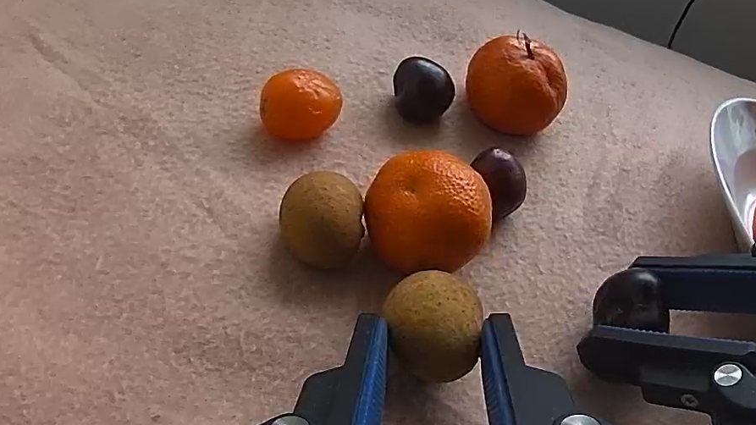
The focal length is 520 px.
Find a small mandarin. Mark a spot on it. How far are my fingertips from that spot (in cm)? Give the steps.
Where the fingertips would meet: pixel (433, 331), depth ≈ 13.1 cm
Small mandarin: pixel (301, 102), depth ≈ 16.3 cm
Ahead = object depth - fingertip depth = 16.3 - 13.1 = 3.2 cm
Right of the fingertips ≈ -4.3 cm
Down from the fingertips ≈ -6.5 cm
Distance = sqrt(ahead^2 + right^2 + down^2) = sqrt(3.2^2 + (-4.3)^2 + (-6.5)^2) = 8.4 cm
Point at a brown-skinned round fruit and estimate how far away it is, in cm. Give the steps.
Location: (433, 325)
Opposite edges: (420, 272), (453, 381)
Span in pixels = sqrt((453 - 420)^2 + (381 - 272)^2) = 114 px
Physical span ≈ 2.8 cm
Distance from the camera = focal length * physical span / span in pixels = 520 * 2.8 / 114 = 12.8 cm
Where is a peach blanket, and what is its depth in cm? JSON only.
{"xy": [22, 225], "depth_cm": 11.9}
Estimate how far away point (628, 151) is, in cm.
22.5
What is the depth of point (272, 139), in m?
0.17
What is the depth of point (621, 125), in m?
0.24
